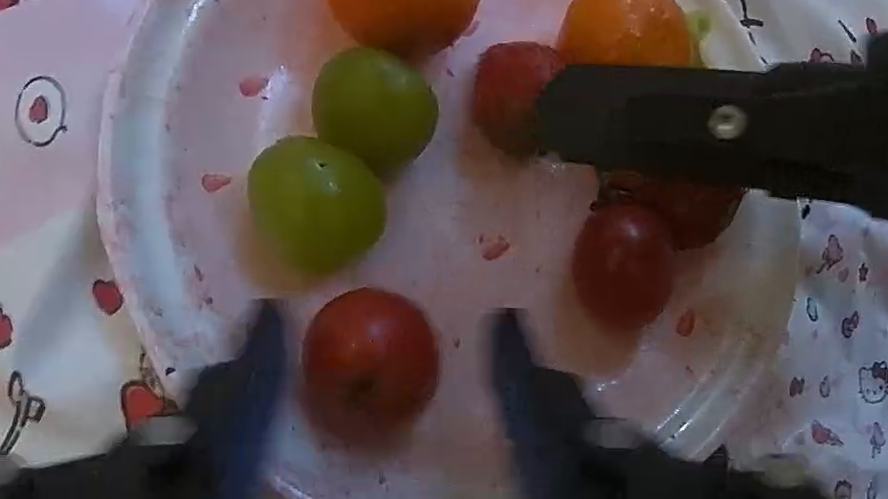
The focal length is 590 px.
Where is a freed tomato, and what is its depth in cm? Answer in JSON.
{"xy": [370, 357], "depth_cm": 9.6}
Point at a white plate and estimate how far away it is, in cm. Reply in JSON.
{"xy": [153, 171], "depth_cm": 12.8}
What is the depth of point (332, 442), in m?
0.120
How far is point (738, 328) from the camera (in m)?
0.144
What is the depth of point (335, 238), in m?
0.129
